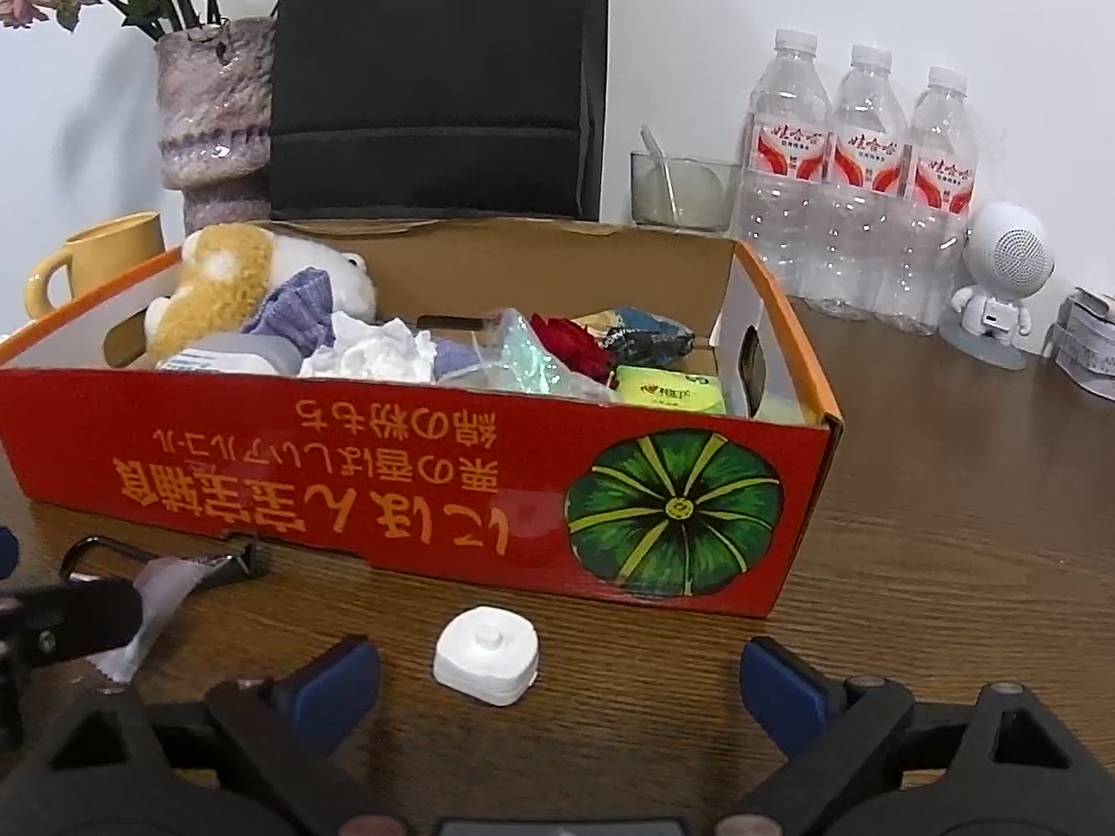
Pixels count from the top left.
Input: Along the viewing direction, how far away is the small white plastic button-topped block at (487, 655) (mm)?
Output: The depth is 168 mm.
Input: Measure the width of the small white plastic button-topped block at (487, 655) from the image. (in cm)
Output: About 2.9 cm across.
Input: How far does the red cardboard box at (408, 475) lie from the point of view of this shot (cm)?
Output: 17.9 cm, roughly.
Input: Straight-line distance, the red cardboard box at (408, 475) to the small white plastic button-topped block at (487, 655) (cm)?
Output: I'd say 5.5 cm.
